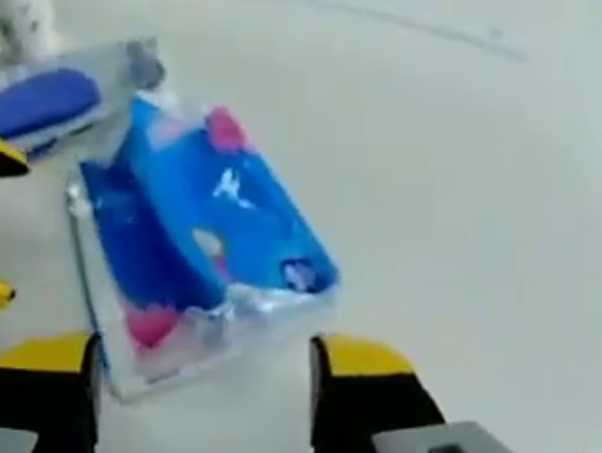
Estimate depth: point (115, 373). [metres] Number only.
0.15

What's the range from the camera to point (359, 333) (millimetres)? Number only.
167

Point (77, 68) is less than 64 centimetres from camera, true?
yep

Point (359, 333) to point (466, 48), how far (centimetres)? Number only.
28

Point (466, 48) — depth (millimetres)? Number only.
318

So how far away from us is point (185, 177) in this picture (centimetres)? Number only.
19

